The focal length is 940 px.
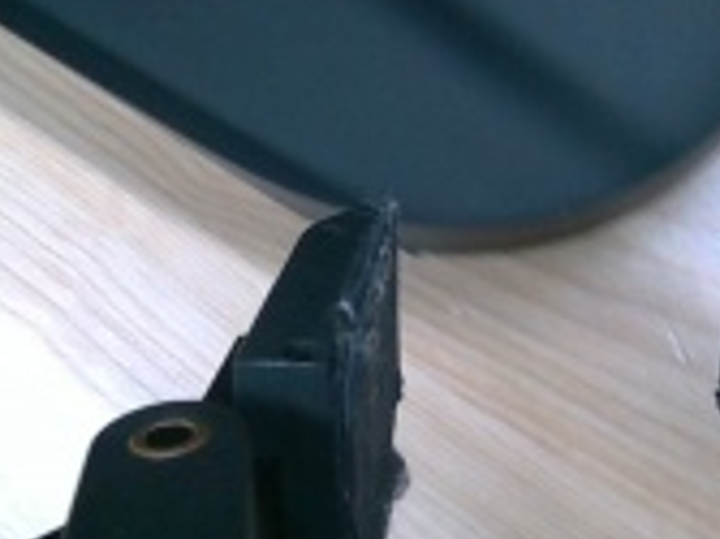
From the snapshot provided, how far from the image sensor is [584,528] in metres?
0.182

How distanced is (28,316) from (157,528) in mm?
156

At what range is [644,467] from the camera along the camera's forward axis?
182mm

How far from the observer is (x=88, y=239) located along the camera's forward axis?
21.0cm

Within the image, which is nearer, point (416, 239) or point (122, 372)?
point (416, 239)

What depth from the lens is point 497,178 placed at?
0.638 feet

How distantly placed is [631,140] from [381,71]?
0.182 feet

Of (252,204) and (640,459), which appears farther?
(252,204)

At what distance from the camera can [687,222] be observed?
0.617 ft

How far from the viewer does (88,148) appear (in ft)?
0.700

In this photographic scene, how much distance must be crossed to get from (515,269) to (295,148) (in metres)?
0.054

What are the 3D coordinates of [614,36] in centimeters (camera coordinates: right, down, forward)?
(5.5, -5.0, 19.5)

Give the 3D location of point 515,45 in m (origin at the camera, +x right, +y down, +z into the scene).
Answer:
(0.034, -0.048, 0.199)

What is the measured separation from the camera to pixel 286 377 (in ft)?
0.247

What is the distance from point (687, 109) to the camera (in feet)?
0.623

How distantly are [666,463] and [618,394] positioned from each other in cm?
1.6

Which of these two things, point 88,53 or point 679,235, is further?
point 88,53

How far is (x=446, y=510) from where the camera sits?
0.614 feet

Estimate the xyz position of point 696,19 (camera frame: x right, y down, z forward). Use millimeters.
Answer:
(73, -54, 193)

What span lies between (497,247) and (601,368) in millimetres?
32

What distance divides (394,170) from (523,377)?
2.01 inches
